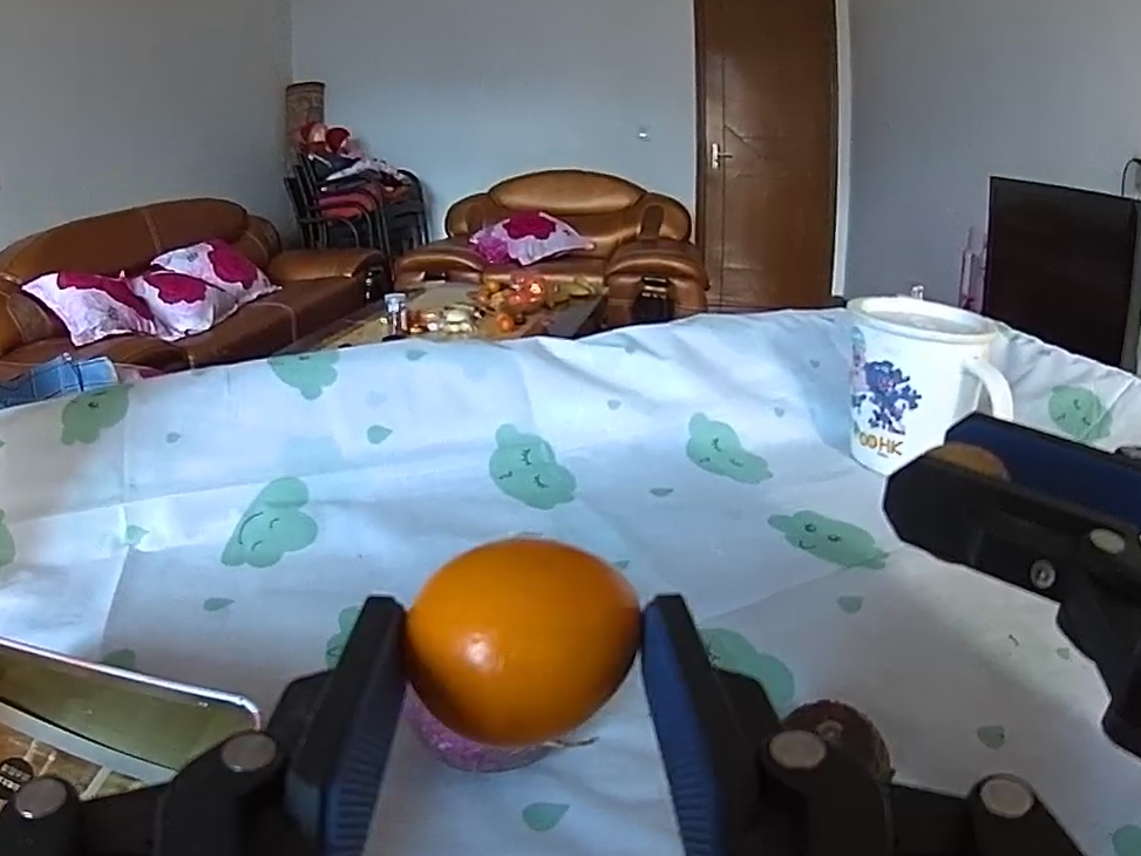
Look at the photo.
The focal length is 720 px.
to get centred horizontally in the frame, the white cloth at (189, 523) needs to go right.
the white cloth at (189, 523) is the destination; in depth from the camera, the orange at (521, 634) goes farther
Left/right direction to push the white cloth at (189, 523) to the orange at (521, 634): right.
